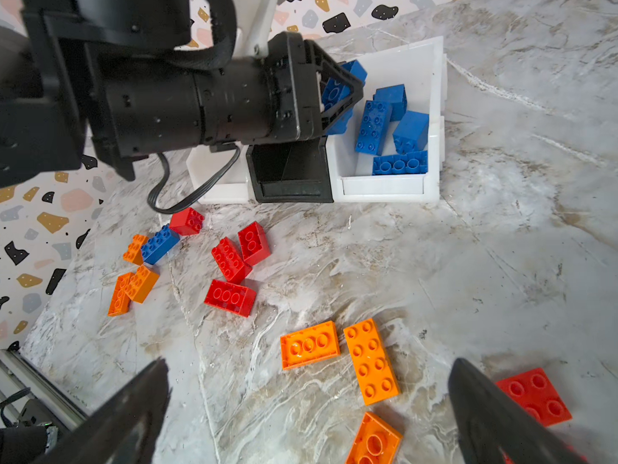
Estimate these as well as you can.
How far apart are the fingertips and the red lego at pixel (251, 234)? Use centimetres.
Answer: 32.0 cm.
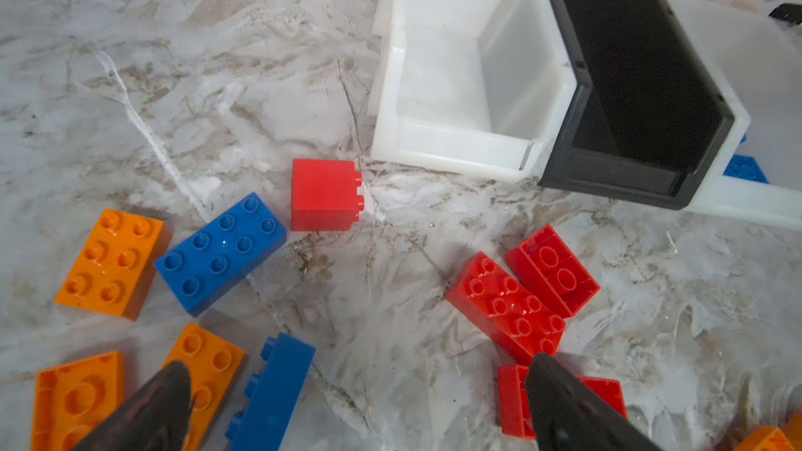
How far apart are the fingertips and the black bin at pixel (650, 116)? Use centimetres.
Answer: 32.4 cm.
